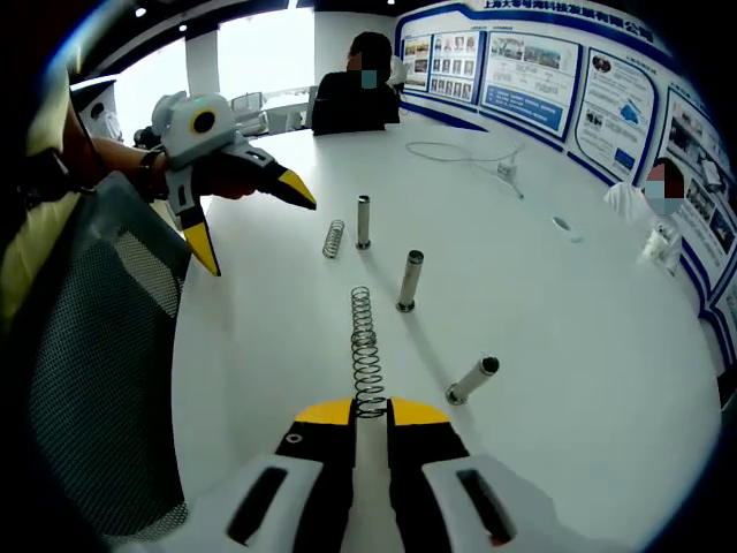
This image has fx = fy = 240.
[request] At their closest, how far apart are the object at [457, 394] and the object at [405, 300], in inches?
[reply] 3
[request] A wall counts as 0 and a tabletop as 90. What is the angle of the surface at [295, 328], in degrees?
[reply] 90
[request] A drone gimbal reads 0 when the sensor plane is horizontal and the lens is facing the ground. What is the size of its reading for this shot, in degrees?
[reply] 43
